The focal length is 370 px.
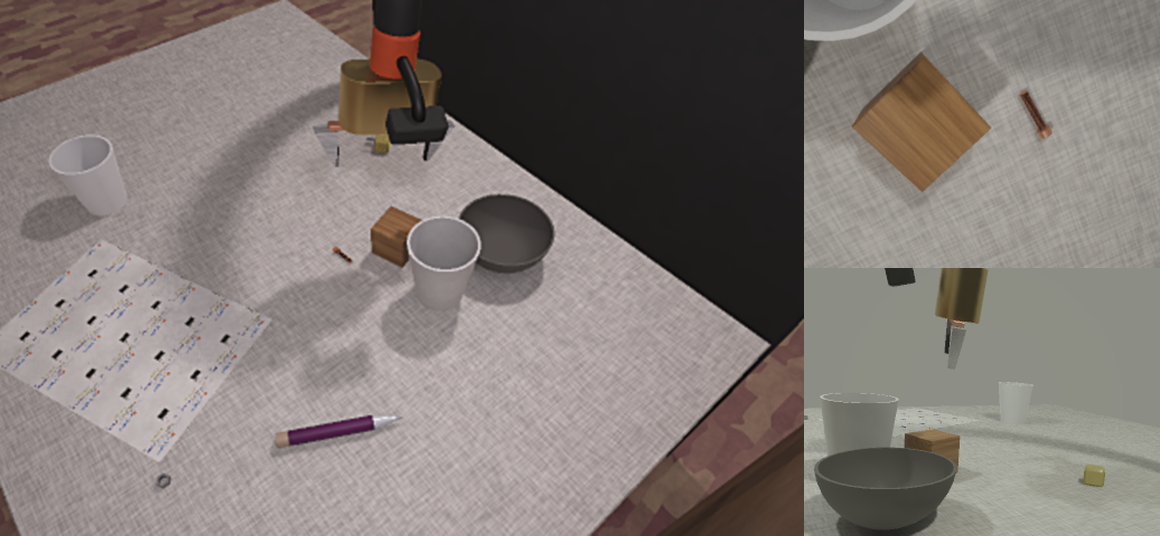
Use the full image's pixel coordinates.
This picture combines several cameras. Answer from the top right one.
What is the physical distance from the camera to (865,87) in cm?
22.7

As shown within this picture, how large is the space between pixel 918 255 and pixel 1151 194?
0.594 feet

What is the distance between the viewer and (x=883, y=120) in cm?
18.3

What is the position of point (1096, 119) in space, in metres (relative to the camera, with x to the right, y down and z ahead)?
(0.080, -0.010, 0.264)

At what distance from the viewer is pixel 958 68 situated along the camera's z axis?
23.5 cm

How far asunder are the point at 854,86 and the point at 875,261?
4.97 inches

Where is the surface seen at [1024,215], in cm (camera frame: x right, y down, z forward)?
(3.1, 6.0, 27.3)

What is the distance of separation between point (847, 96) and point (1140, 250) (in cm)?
25.2

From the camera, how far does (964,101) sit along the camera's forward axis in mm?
189

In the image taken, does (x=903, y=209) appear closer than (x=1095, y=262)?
Yes

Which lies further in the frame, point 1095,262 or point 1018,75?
point 1095,262

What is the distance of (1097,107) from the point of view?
0.262m

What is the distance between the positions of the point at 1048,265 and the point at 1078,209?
5.1 centimetres

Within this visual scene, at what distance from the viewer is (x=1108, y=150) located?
272 millimetres

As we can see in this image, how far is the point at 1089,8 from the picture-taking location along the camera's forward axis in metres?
0.242

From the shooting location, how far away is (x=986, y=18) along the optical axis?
0.757ft
